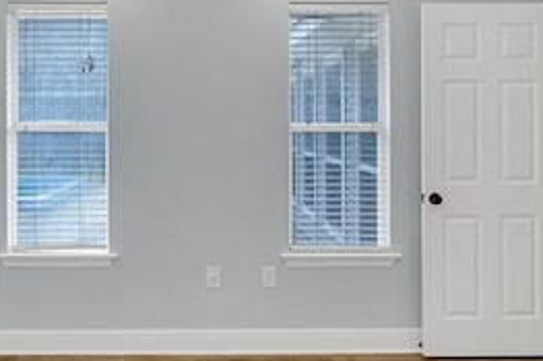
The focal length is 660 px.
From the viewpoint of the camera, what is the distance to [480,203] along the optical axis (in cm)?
409

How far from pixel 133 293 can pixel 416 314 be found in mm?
1735

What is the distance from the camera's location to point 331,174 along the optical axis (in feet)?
13.8

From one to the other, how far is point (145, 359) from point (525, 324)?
7.43 ft

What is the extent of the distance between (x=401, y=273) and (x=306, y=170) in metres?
0.85

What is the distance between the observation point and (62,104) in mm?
3978

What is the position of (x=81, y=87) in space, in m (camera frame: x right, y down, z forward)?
(-1.18, -0.58, 3.97)

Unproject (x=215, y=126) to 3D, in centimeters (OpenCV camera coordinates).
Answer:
(-35, -33, 401)

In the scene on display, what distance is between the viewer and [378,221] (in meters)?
4.25

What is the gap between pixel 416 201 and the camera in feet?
13.8

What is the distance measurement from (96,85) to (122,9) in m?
0.50

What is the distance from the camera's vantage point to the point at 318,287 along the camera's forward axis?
415cm

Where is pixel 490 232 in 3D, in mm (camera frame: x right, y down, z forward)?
(1280, 293, 4103)

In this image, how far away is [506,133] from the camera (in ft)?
13.3

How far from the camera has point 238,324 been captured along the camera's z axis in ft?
13.5

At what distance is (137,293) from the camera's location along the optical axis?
4.03 metres

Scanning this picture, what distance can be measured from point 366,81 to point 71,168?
1927mm

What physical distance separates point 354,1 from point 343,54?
1.10 feet
